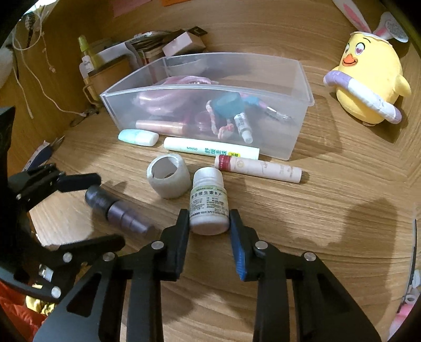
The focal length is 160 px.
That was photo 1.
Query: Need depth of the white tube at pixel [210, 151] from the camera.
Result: That's 17 cm.
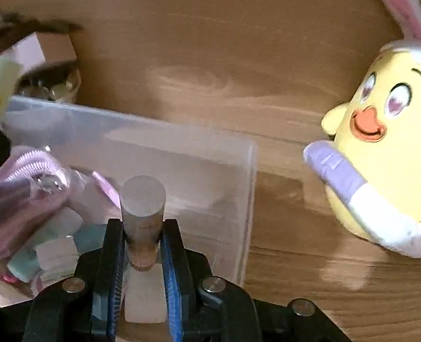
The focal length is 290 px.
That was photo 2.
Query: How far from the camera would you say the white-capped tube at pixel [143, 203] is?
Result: The camera is 9 cm from the white-capped tube at pixel [143, 203].
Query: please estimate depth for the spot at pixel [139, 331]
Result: The spot at pixel [139, 331] sits about 17 cm away.
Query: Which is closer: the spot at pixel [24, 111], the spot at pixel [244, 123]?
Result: The nearer one is the spot at pixel [24, 111].
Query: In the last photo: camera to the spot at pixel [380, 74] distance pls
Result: Approximately 21 cm.
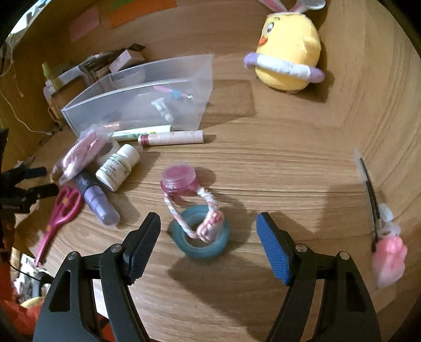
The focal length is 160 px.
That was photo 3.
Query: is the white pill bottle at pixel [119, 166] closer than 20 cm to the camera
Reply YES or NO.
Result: YES
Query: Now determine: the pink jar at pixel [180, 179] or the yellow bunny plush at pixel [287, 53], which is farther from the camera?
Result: The farther one is the yellow bunny plush.
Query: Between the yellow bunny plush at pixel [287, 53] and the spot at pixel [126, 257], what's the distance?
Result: It comes to 32 cm.
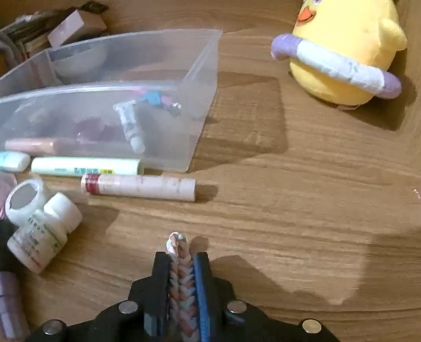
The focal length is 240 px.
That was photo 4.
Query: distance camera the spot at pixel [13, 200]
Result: It's about 13 cm away.
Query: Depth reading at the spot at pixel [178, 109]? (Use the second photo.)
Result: Looks like 34 cm.
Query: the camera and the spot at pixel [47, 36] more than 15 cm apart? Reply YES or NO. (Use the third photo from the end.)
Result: YES
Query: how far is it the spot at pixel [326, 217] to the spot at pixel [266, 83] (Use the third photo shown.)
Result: Approximately 27 cm.
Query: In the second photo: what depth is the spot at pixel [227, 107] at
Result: The depth is 34 cm.
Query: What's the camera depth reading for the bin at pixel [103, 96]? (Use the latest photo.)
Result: The depth is 14 cm.
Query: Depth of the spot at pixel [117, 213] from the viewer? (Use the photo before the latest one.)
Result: I'd estimate 13 cm.
